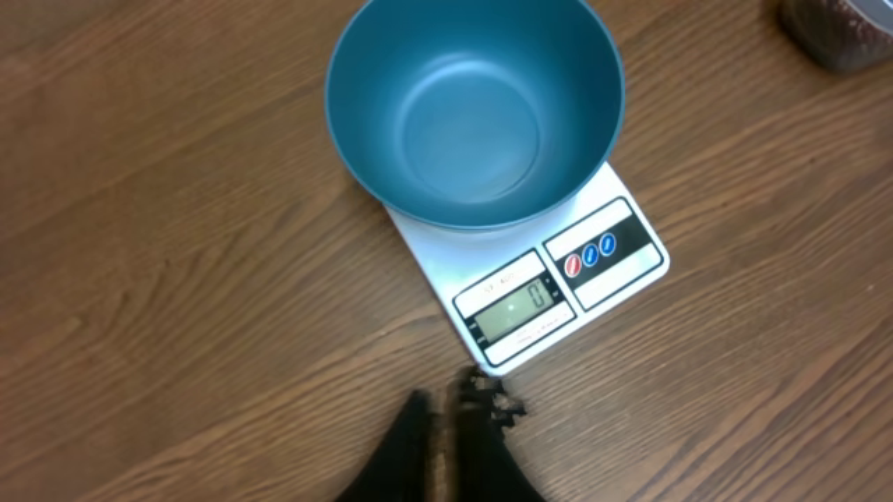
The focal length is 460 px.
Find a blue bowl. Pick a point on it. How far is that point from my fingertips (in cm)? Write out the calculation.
Where the fingertips would meet: at (443, 412), depth ≈ 9.5 cm
Blue bowl: at (476, 95), depth ≈ 31.9 cm
Forward = object depth − fingertip depth = 31.9 − 9.5 = 22.4 cm
Right of the fingertips ≈ 2.1 cm
Down from the fingertips ≈ -14.4 cm
Distance = √(forward² + right² + down²) = √(22.4² + 2.1² + (-14.4)²) = 26.7 cm
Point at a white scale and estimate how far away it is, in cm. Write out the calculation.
Location: (525, 279)
Edge pixels: (439, 297), (624, 186)
Apparent size = √((624 − 439)² + (297 − 186)²) = 216 px
True size ≈ 15.2 cm
Distance from the camera = focal length × true size / apparent size = 460 × 15.2 / 216 = 32.4 cm
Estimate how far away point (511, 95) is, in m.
0.32
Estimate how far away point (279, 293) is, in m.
0.34
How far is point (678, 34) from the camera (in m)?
0.37
